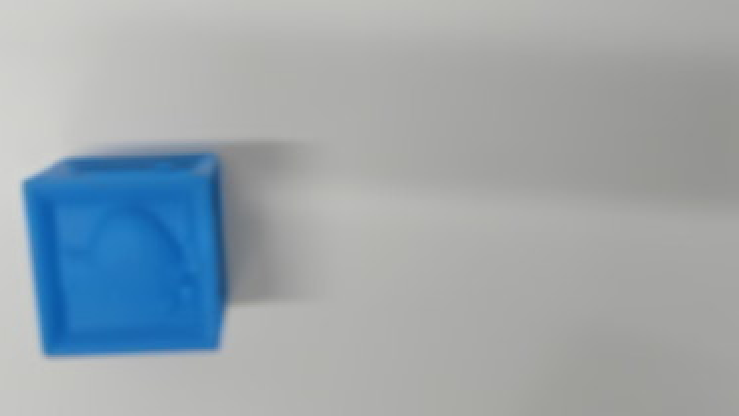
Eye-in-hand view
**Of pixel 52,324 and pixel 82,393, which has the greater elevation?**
pixel 52,324

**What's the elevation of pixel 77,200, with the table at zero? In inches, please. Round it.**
about 2 inches

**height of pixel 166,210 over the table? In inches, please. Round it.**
about 2 inches

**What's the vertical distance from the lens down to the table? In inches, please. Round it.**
about 13 inches

